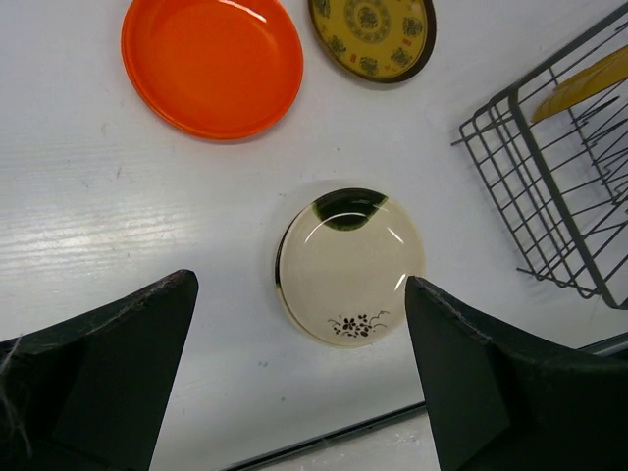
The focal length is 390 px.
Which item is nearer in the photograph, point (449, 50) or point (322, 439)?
point (322, 439)

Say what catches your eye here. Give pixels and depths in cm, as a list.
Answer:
- orange-red plate (212,65): 34.8 cm
- cream plate (349,265): 38.5 cm
- patterned plate (373,34): 40.8 cm

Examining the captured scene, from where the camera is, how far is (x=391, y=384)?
0.404 meters

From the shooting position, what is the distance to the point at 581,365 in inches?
2.44

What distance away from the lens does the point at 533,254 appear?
478 millimetres

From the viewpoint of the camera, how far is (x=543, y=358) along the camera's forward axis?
7.0cm

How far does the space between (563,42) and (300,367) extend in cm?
54.1

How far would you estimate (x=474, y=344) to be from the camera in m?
0.084

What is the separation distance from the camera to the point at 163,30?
334 millimetres

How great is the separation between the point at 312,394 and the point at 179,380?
126 millimetres

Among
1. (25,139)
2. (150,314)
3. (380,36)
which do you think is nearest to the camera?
(150,314)

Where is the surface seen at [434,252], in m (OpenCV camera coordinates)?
(0.134, 0.015, 0.428)

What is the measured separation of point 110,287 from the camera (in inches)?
12.49

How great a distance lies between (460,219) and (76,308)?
0.393 metres

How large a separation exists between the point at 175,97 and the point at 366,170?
0.196m

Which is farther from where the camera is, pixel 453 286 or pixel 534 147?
pixel 453 286

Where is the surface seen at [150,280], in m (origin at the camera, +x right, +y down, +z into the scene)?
(-0.140, 0.035, 0.328)

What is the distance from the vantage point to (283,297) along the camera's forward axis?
13.97 inches
